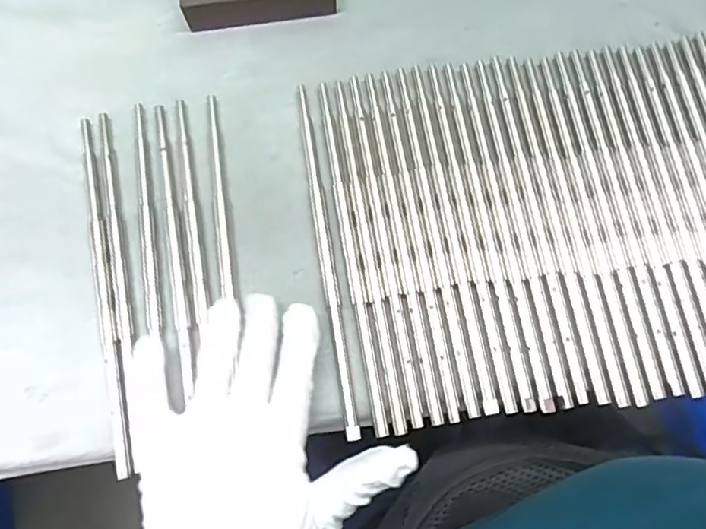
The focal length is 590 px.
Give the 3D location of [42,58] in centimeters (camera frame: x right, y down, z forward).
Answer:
(-20.0, -13.2, 37.5)

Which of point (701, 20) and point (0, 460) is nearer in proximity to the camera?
point (0, 460)

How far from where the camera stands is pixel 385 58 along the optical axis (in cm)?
37.2

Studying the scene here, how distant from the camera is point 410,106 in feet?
1.186

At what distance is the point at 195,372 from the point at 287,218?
4.01 inches

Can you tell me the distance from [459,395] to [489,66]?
204 millimetres

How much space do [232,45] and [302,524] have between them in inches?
11.33

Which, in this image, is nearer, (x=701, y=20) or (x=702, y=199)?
(x=702, y=199)

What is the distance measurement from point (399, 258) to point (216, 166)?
4.90 inches

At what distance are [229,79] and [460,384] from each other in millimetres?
234

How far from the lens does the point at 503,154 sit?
0.351 meters

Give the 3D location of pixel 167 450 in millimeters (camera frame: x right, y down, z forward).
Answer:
(-90, 91, 286)

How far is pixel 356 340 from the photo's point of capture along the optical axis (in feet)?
1.070

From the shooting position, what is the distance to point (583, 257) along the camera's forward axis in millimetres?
332

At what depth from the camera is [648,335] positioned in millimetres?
320

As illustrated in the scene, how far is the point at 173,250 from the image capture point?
0.342 metres

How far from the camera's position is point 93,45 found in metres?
0.376

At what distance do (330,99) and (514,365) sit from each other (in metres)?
0.193

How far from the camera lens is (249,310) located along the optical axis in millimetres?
321

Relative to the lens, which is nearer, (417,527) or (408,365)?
(408,365)

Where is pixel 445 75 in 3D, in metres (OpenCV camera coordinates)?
(0.058, -0.119, 0.368)
